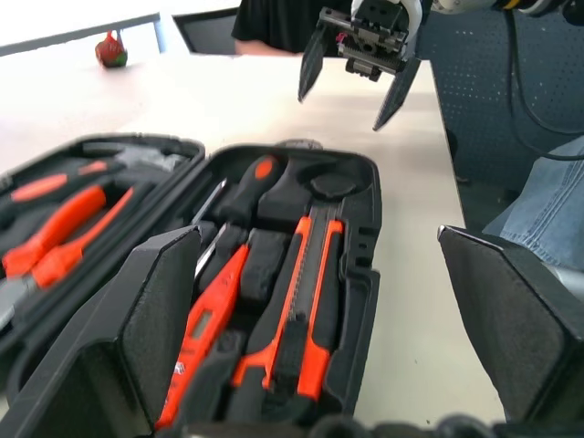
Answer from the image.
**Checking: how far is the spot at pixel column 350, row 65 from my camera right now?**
around 33.4 cm

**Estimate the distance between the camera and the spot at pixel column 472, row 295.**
around 8.5 cm

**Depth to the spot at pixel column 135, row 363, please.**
around 6.2 cm

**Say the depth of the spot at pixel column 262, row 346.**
around 16.8 cm

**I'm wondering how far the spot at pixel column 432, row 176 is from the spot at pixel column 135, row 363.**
around 30.7 cm

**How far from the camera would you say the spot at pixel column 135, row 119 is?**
around 48.9 cm

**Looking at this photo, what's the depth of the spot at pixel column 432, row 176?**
around 32.1 cm

